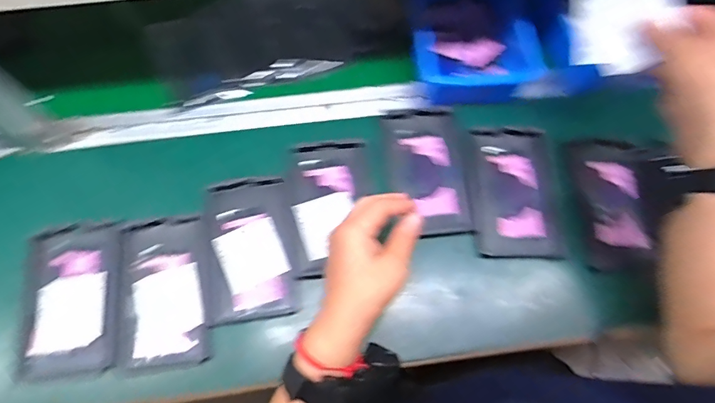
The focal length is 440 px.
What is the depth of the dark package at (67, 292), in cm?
46.5
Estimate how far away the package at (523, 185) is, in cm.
51.1
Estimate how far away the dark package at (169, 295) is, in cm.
47.2
